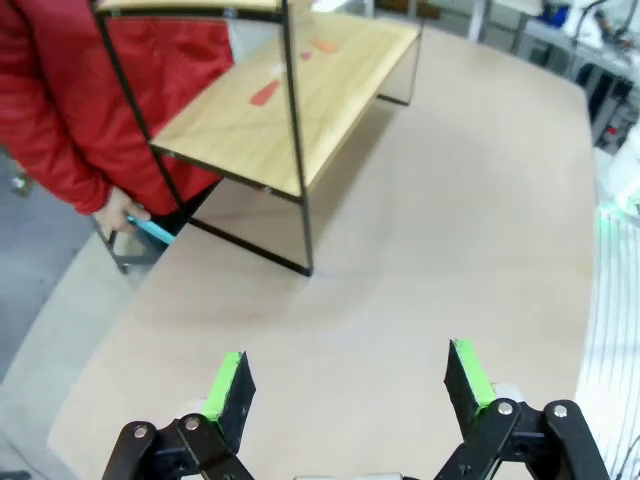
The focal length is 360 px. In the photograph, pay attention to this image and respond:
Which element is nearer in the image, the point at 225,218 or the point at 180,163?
the point at 225,218

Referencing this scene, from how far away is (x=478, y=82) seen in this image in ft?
2.299

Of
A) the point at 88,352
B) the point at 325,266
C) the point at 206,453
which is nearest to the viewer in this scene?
the point at 206,453

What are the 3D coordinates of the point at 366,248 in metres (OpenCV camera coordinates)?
(0.056, 0.002, 0.484)

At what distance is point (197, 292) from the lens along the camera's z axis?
452 mm

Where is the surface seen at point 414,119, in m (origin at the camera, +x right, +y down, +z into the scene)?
(0.164, -0.233, 0.624)

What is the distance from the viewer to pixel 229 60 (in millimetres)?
660

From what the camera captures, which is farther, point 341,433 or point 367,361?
point 367,361

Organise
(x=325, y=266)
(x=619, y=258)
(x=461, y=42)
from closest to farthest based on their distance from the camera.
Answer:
1. (x=325, y=266)
2. (x=619, y=258)
3. (x=461, y=42)

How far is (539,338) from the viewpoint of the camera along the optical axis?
1.343 feet

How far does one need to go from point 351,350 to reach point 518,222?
32.4 centimetres

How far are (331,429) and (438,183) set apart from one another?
0.388 m

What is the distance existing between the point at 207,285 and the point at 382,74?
357 mm

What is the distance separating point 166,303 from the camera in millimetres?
444

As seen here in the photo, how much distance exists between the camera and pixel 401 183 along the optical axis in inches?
21.38

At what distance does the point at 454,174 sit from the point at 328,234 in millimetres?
234

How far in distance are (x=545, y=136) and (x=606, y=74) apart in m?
1.837

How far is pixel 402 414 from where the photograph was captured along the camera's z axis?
1.220 feet

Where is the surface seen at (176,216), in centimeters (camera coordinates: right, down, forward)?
(-31.6, -6.4, 73.0)

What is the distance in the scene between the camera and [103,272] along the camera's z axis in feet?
4.841

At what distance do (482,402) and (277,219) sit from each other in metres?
0.440

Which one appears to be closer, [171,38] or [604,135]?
[171,38]

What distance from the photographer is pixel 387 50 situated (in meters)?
0.466
